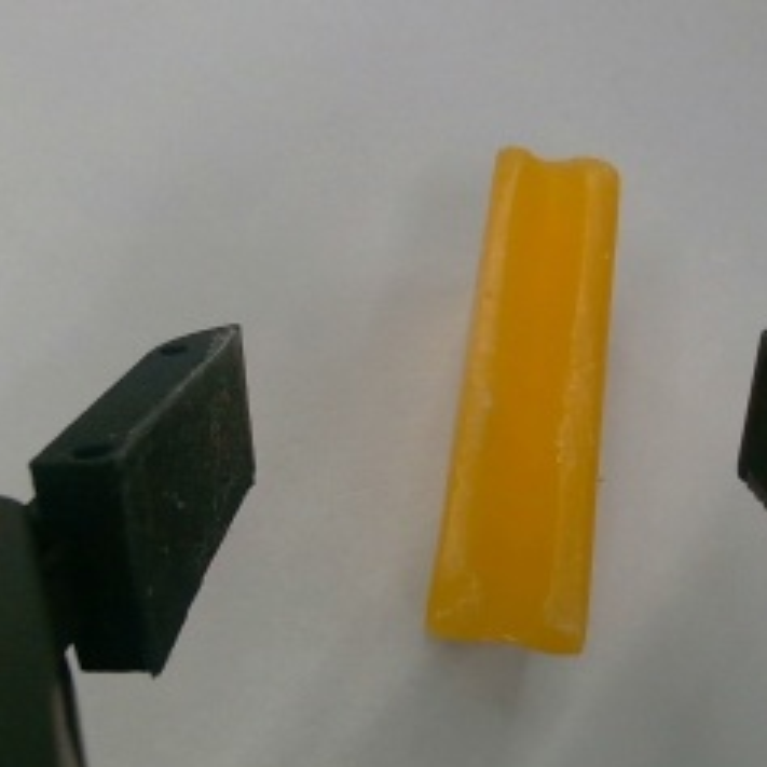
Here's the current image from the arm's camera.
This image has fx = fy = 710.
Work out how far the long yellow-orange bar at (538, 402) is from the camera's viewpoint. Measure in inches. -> about 5.6 inches
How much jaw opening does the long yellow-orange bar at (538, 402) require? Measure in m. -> about 0.029 meters
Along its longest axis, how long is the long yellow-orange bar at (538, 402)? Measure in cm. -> about 10.5 centimeters
